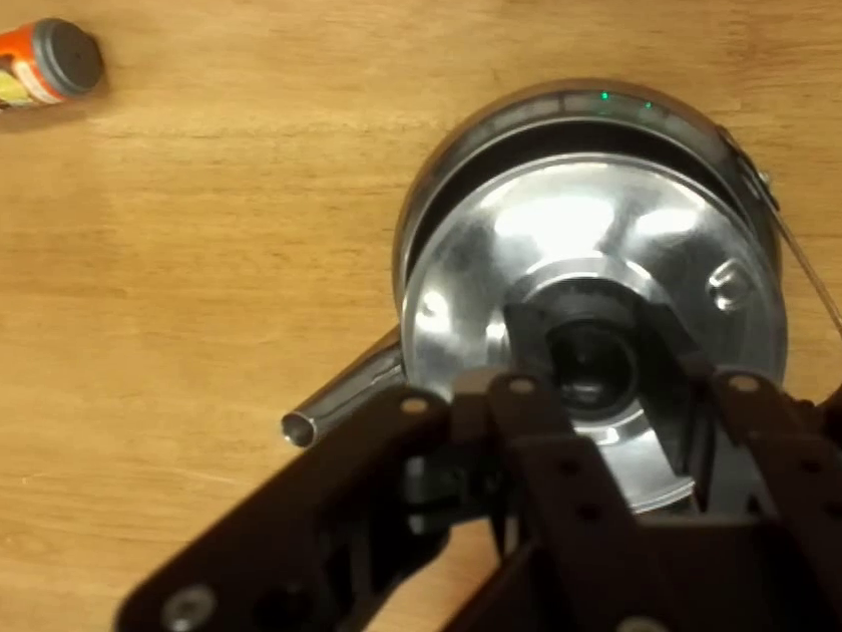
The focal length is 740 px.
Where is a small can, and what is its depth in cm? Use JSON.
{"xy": [29, 66], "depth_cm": 26.1}
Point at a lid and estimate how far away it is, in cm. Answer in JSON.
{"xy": [599, 217], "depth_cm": 17.4}
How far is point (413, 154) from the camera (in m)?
0.274
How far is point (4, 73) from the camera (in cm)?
26.3
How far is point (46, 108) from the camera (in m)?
0.295
